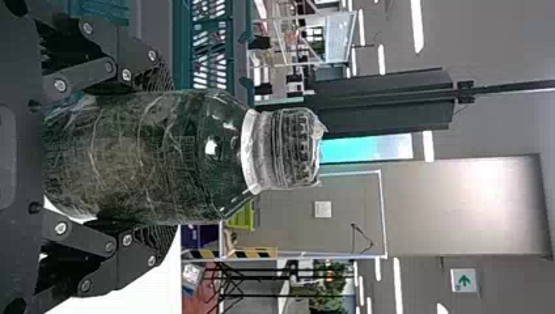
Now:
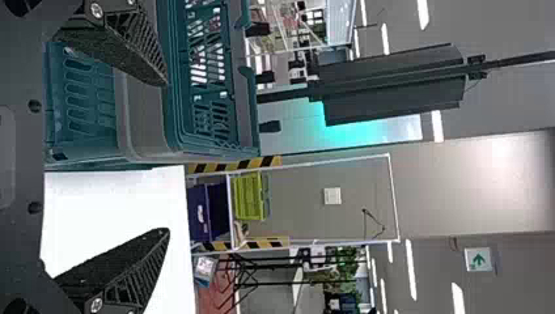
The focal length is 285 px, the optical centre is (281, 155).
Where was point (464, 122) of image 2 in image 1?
[454, 143]
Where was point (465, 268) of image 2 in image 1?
[450, 289]
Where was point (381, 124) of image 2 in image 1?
[373, 142]
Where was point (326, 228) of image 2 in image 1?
[315, 241]
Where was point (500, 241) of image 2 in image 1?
[485, 263]
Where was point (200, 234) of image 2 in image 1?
[189, 240]
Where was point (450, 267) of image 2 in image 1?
[436, 287]
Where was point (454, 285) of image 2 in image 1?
[440, 306]
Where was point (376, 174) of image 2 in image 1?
[366, 190]
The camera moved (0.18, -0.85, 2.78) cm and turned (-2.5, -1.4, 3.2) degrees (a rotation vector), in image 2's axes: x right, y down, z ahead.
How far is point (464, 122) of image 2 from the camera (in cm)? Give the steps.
Same point in image 1: (454, 143)
Lens distortion: small
Without the rotation = (454, 143) rotated by (2.5, 1.4, -3.2) degrees = (463, 120)
Parallax in y = 120 - 122 = -2 px, too small to triangulate
Depth ≈ 305.3 cm
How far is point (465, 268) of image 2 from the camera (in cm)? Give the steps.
Same point in image 1: (450, 289)
Lens distortion: small
Without the rotation = (450, 289) rotated by (2.5, 1.4, -3.2) degrees = (463, 266)
Parallax in x = 463 - 465 = -2 px, too small to triangulate
Depth ≈ 289.4 cm
